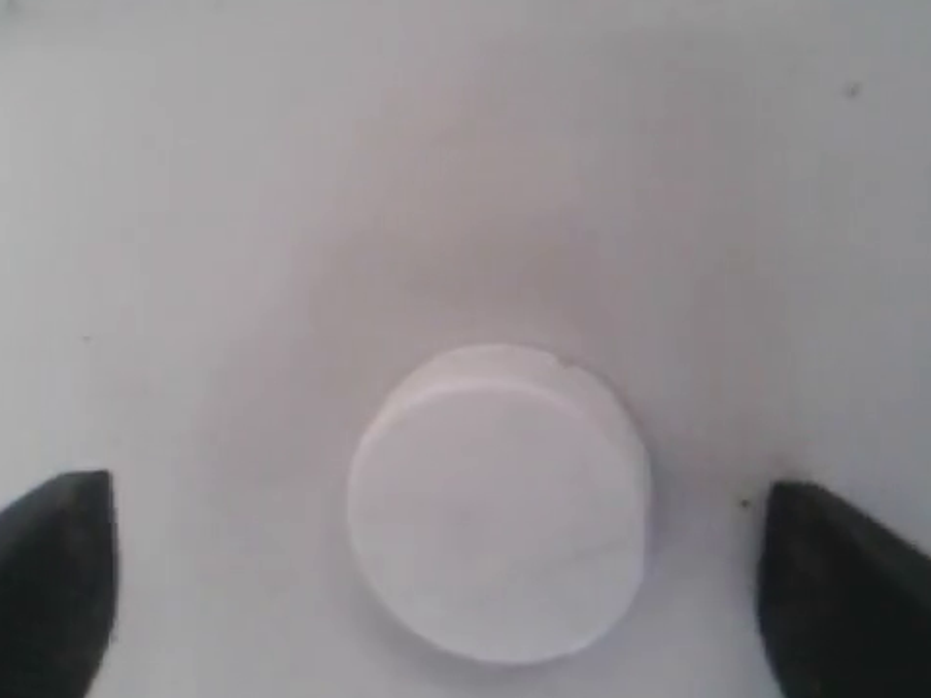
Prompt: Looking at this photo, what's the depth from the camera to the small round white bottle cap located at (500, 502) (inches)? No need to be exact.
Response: 5

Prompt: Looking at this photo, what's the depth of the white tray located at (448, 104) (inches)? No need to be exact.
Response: 5

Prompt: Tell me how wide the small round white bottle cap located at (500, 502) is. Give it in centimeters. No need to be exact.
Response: 4

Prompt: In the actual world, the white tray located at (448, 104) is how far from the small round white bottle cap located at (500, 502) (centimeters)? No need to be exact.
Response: 5

